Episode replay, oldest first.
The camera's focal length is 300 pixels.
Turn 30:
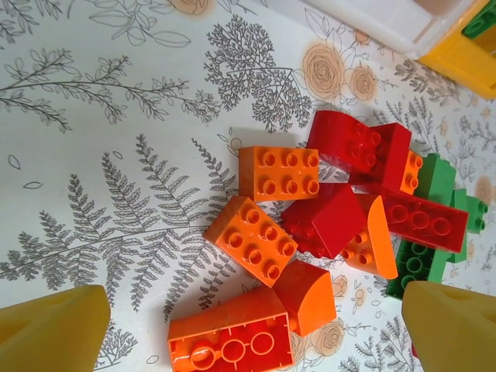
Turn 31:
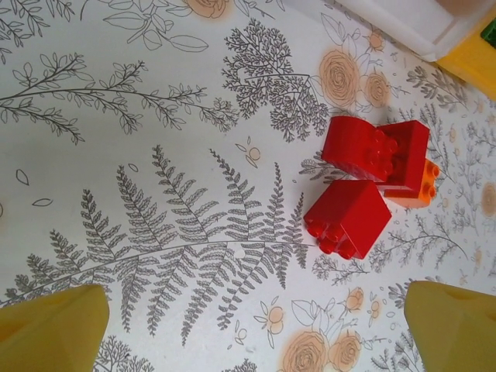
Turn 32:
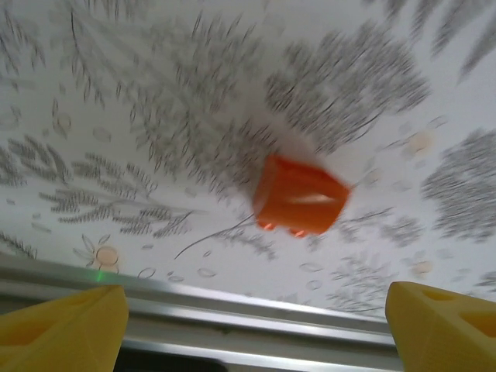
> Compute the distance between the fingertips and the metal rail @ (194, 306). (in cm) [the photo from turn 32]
8.7 centimetres away.
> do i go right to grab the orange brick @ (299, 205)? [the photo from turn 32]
yes
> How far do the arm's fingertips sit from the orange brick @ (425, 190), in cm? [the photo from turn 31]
I'd put it at 17.7 centimetres.
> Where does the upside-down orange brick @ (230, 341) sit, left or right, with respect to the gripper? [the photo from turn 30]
It's left for the upside-down orange brick @ (230, 341).
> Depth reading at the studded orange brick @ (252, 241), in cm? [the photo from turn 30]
Maybe 17.1 centimetres.
